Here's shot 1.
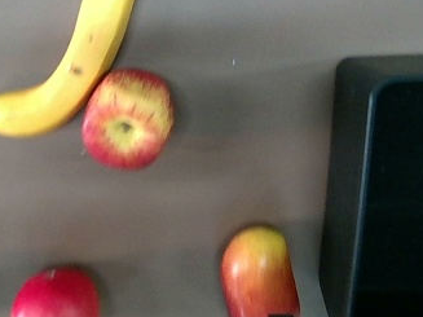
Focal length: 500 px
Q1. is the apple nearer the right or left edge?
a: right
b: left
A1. b

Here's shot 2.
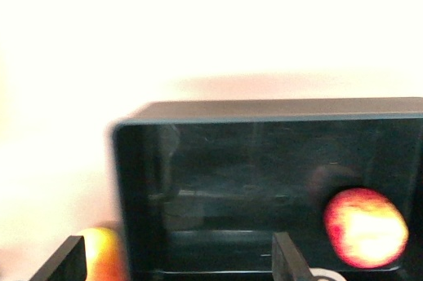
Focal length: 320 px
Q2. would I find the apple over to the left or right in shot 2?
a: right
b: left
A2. a

